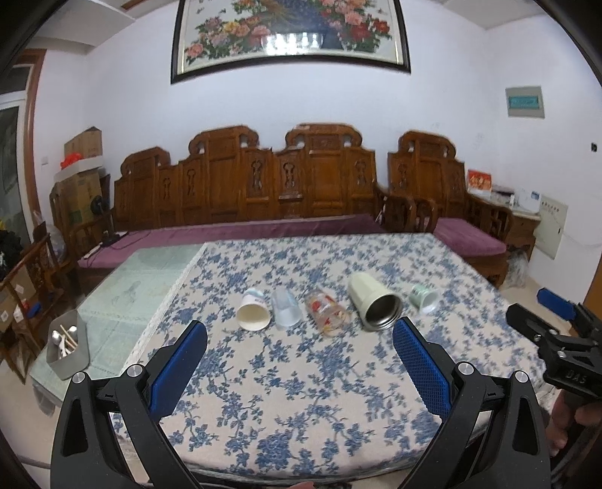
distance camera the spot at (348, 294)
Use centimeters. I'd estimate 57.9 centimeters.
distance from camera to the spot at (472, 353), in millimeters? The camera is 354 millimeters from the spot at (472, 353).
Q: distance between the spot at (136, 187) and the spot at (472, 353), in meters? My estimate is 2.158 meters.
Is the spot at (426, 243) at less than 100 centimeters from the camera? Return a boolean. true
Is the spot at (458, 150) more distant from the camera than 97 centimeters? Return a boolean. true
